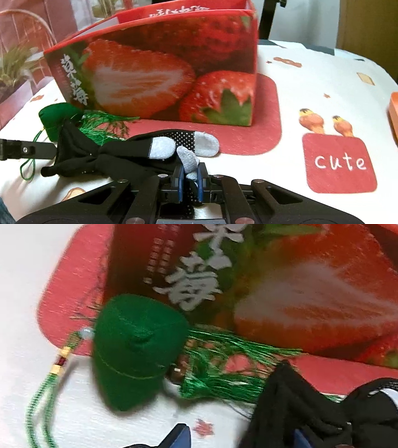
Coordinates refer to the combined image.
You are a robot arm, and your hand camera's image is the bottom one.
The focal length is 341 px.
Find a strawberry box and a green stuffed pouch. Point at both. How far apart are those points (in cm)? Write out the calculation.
Strawberry box: pixel (292, 262), depth ≈ 20.8 cm
Green stuffed pouch: pixel (133, 358), depth ≈ 15.9 cm
Offset across the image ≈ 10.3 cm
Depth offset = 20.8 − 15.9 = 4.9 cm
Distance = √(offset across the image² + depth offset²) = √(10.3² + 4.9²) = 11.4 cm
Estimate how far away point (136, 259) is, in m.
0.19
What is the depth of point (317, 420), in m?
0.18
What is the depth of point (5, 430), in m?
0.14
